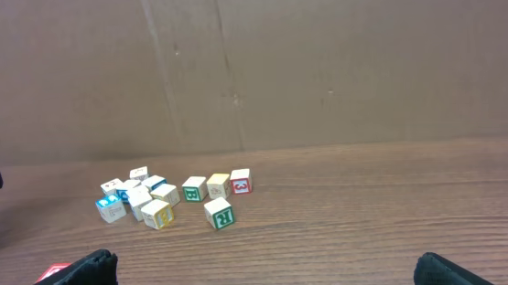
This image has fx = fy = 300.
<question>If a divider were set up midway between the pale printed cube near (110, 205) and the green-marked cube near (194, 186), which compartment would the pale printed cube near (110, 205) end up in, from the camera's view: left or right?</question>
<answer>left</answer>
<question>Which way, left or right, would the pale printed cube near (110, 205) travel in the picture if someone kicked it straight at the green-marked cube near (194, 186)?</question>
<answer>right</answer>
